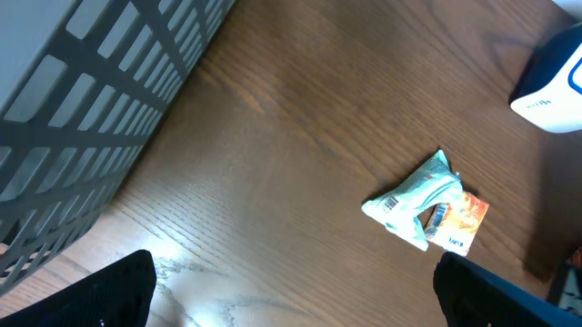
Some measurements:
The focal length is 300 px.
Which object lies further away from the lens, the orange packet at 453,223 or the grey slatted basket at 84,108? orange packet
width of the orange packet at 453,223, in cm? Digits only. 5.6
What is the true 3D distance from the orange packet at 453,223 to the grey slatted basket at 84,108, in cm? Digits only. 37.9
